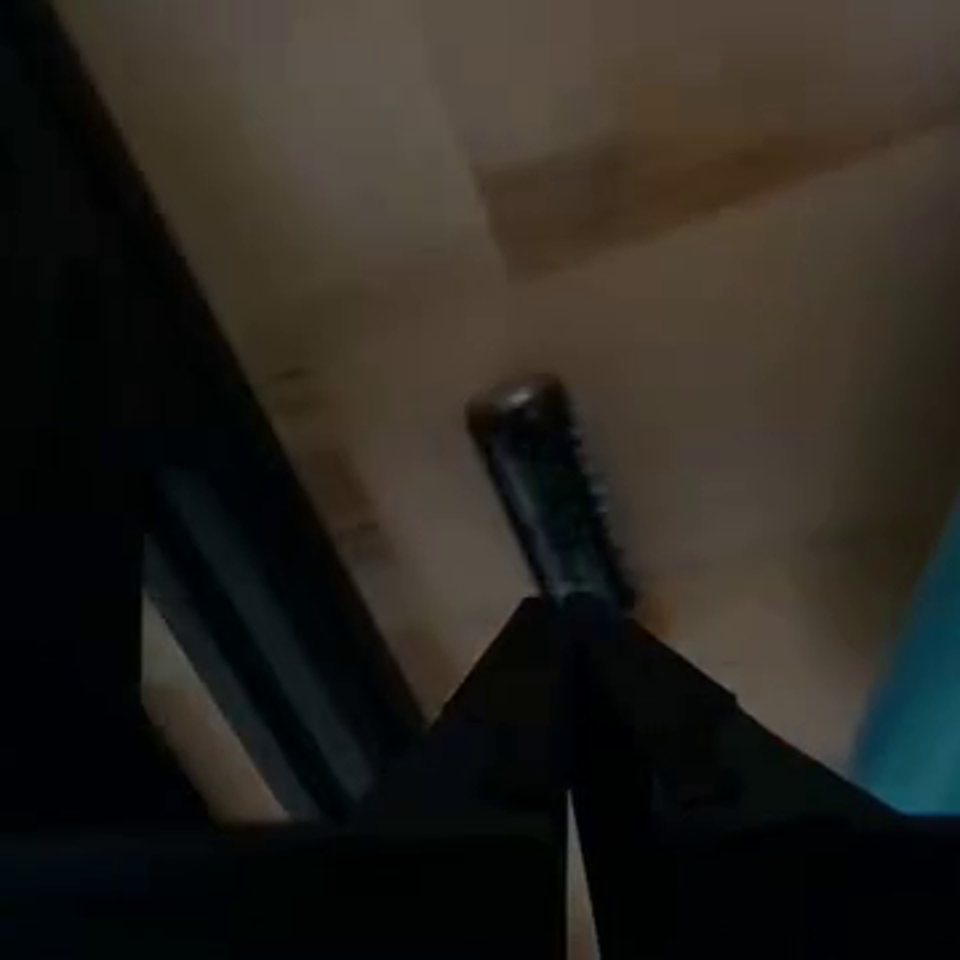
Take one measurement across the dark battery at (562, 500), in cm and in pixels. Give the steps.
Physical size ≈ 1.4 cm
Endpoints: (507, 519), (595, 490)
Apparent size = √((595 − 507)² + (519 − 490)²) = 93 px
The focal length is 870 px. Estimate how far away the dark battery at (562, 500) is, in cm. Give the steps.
Depth = focal length × physical size / apparent size = 870 × 1.4 / 93 = 13.1 cm
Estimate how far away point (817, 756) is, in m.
0.144
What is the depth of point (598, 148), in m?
0.107
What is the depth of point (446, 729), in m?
0.070
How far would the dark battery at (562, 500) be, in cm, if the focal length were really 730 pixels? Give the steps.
Depth = focal length × physical size / apparent size = 730 × 1.4 / 93 = 11.0 cm
